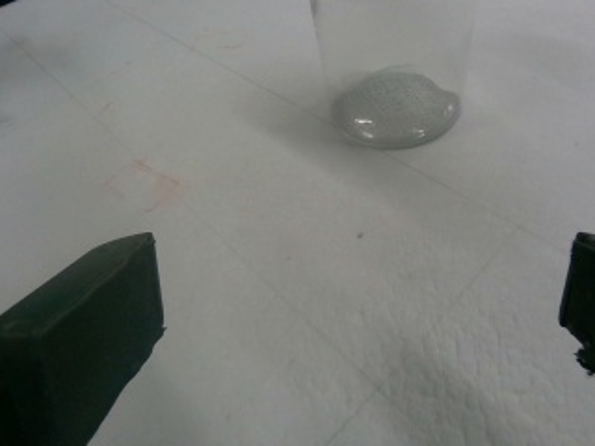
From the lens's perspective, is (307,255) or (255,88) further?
(255,88)

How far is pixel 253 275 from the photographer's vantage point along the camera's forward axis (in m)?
0.183

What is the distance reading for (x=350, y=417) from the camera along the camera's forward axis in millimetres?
139

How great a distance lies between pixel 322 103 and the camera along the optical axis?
248 millimetres

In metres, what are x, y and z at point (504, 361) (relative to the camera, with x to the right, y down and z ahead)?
(0.073, 0.049, 0.138)

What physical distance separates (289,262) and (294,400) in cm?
5.9

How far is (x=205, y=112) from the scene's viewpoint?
0.268 metres

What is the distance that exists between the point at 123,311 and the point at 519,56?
261 millimetres

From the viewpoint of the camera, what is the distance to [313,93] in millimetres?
256

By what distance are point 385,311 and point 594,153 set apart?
0.421 feet

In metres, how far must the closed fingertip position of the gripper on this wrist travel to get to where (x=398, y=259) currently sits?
0.067

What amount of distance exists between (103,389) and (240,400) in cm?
9.1

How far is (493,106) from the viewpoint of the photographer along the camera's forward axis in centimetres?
21.5

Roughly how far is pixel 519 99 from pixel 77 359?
0.235 m

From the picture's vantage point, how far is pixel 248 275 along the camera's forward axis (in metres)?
0.183

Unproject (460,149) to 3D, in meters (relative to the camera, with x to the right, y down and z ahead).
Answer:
(0.083, -0.038, 0.201)

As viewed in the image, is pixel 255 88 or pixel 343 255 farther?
pixel 255 88

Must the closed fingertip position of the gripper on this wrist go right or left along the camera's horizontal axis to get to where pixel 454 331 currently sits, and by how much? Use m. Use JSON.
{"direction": "right", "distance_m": 0.043}

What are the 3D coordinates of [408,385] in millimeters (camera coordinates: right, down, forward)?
(39, 58, 141)

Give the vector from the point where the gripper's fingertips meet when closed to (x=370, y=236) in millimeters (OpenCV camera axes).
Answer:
(17, 0, 70)

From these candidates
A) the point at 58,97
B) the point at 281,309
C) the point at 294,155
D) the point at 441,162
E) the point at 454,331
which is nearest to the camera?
the point at 454,331

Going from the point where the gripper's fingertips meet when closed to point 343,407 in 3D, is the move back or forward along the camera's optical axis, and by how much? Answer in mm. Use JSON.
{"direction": "forward", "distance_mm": 30}

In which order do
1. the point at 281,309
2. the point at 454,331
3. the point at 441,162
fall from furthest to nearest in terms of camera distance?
1. the point at 441,162
2. the point at 281,309
3. the point at 454,331

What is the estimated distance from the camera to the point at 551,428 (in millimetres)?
123

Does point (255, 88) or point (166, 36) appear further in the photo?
point (166, 36)

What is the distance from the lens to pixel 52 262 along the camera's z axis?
0.701 feet
